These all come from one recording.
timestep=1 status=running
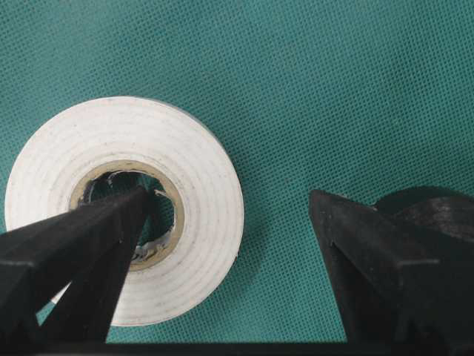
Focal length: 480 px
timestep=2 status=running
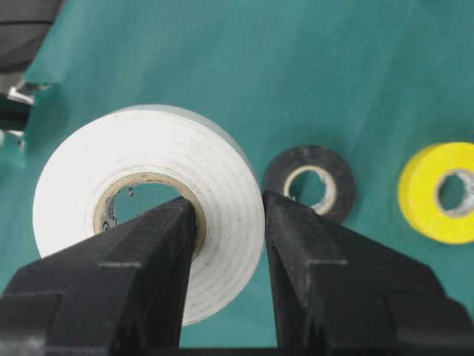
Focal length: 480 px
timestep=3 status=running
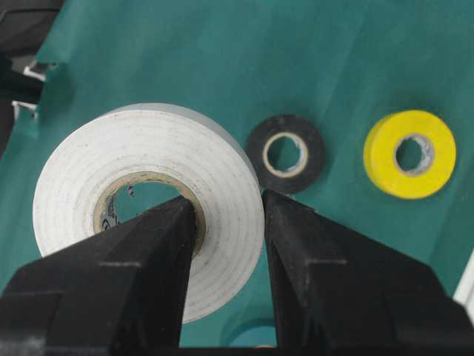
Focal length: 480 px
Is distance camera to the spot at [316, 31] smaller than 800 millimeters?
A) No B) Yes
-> B
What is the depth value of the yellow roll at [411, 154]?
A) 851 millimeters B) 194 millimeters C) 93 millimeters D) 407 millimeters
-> D
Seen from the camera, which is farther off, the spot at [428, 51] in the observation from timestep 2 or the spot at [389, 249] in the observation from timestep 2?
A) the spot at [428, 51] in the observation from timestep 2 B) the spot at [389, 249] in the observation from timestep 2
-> A
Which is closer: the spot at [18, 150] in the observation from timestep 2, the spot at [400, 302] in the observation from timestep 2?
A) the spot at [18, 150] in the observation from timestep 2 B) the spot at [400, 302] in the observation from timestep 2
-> B
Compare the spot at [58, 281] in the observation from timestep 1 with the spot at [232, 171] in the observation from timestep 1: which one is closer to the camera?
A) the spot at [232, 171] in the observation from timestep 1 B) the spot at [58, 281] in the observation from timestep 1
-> B
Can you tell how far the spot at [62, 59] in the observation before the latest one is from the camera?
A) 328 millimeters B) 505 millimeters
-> A
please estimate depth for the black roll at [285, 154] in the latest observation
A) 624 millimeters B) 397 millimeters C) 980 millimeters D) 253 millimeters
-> B
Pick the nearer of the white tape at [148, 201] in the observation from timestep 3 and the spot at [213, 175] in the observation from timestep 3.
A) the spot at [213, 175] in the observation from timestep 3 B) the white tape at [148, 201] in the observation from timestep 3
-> A
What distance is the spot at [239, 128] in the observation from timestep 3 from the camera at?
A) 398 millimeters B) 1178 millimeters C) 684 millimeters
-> A
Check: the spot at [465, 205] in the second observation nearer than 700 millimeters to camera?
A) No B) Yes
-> B
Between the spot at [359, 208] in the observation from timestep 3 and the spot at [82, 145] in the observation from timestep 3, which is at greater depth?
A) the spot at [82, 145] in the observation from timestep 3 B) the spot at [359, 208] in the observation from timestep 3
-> B
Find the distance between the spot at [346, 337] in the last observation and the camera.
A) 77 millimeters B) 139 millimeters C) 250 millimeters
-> A
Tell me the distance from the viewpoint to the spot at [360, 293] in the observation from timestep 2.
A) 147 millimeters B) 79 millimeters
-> B
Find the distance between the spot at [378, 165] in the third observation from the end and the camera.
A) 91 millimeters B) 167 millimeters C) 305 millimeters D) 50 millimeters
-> B
